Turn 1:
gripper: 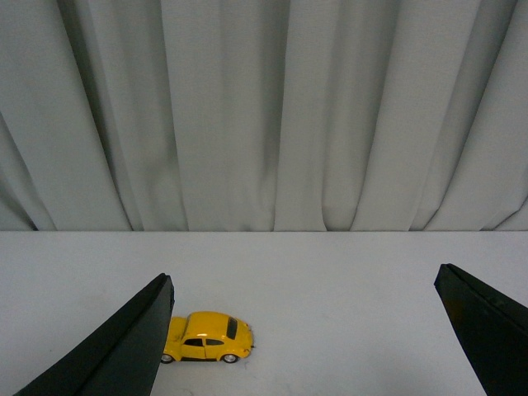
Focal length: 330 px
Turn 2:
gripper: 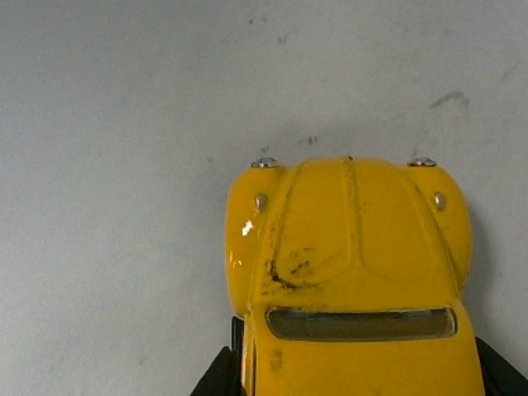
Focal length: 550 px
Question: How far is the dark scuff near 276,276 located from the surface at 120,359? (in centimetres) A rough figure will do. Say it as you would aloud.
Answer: four centimetres

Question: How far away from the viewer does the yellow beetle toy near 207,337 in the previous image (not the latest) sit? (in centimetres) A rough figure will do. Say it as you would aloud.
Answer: thirty-four centimetres

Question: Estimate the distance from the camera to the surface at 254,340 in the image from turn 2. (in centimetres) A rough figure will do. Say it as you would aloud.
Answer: eight centimetres

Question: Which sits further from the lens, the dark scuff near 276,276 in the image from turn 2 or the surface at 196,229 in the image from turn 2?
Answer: the surface at 196,229 in the image from turn 2

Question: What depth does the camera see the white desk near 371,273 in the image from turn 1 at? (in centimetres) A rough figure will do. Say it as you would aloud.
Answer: forty-nine centimetres

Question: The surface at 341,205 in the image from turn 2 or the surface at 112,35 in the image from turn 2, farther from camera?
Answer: the surface at 112,35 in the image from turn 2

